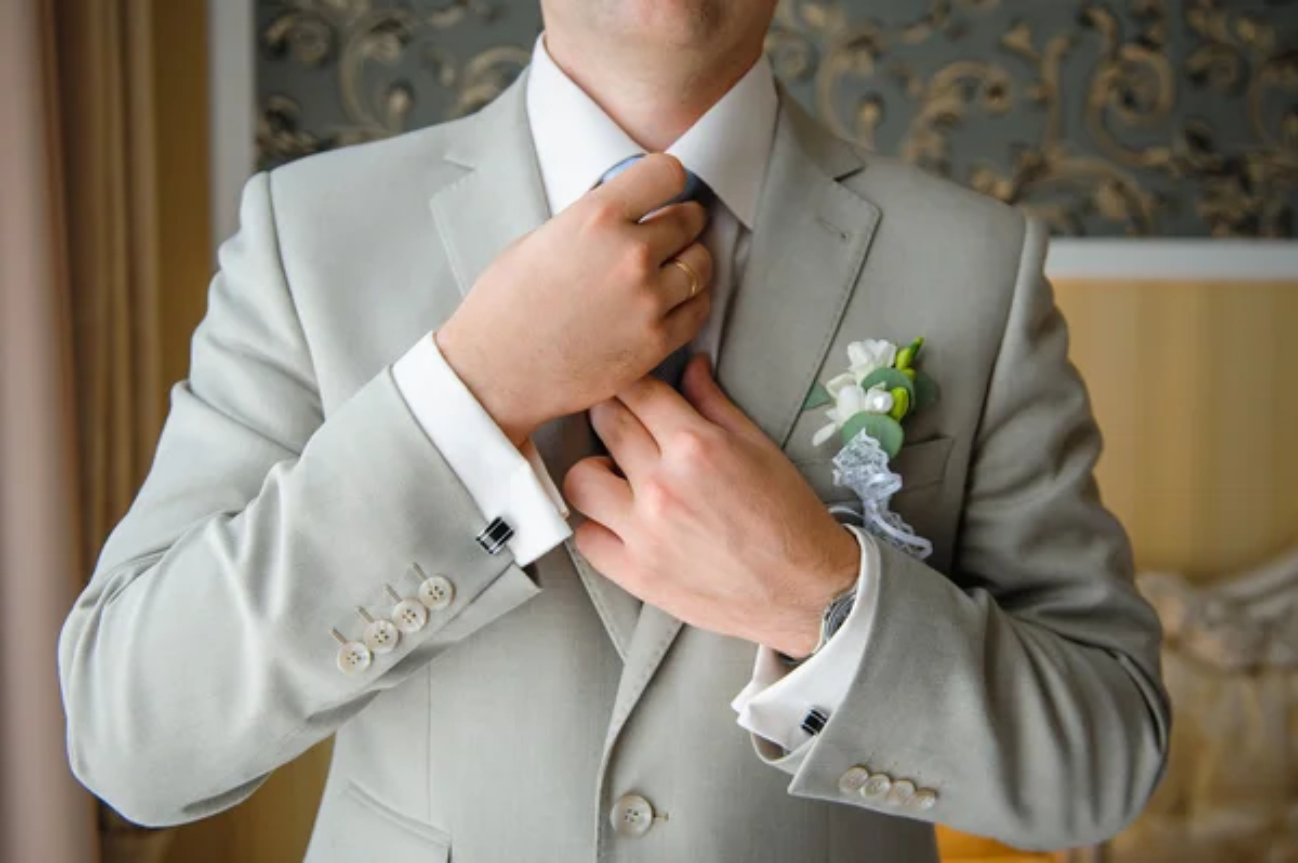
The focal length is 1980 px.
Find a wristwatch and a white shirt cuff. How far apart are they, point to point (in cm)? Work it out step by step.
Wristwatch: at (829, 623), depth ≈ 107.1 cm
White shirt cuff: at (483, 453), depth ≈ 102.9 cm
Offset in the image plane ≈ 20.6 cm
Depth offset = 107.1 − 102.9 = 4.2 cm
Distance = √(offset in the image plane² + depth offset²) = √(20.6² + 4.2²) = 21.0 cm
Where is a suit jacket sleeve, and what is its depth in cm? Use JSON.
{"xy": [260, 559], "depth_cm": 102.7}
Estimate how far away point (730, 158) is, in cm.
115.2
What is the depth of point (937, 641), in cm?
106.4
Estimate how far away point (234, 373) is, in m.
1.11
